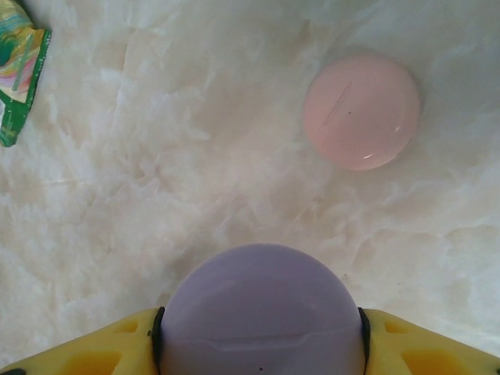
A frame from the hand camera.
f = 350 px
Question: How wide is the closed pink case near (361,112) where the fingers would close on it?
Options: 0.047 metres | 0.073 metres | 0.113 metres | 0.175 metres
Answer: 0.047 metres

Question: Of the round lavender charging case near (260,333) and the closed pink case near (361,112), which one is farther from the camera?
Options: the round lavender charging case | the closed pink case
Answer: the closed pink case

